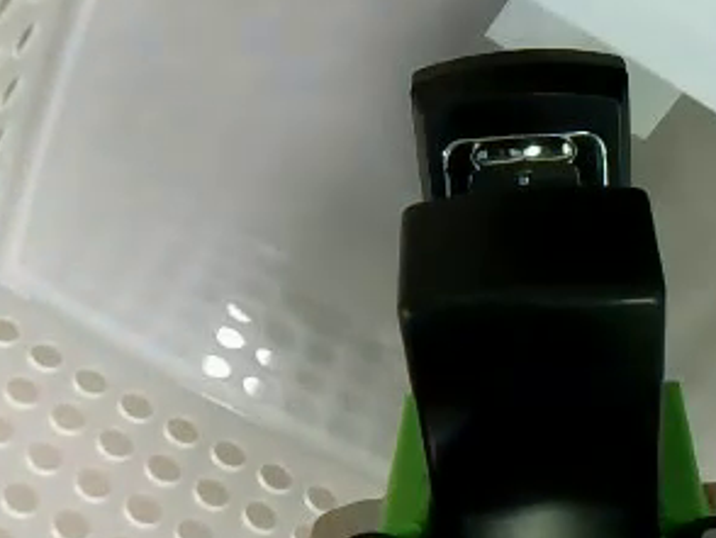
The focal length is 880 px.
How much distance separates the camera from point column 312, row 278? About 18.5 centimeters
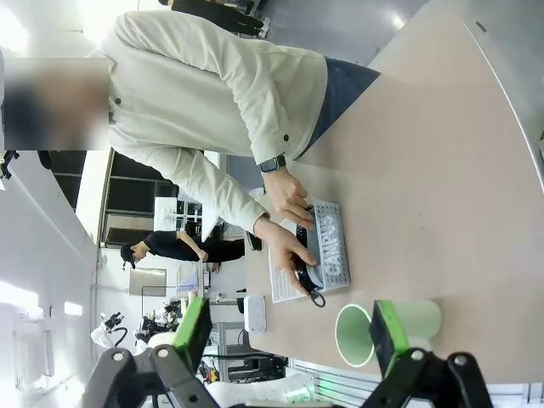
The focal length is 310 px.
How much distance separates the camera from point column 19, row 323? About 198.9 centimeters
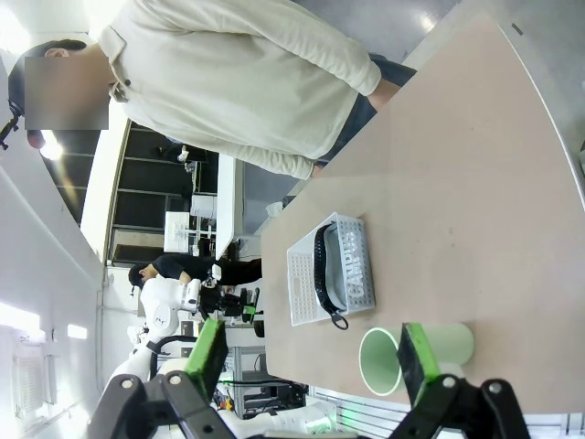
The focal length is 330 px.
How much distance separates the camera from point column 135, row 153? About 584.3 centimeters
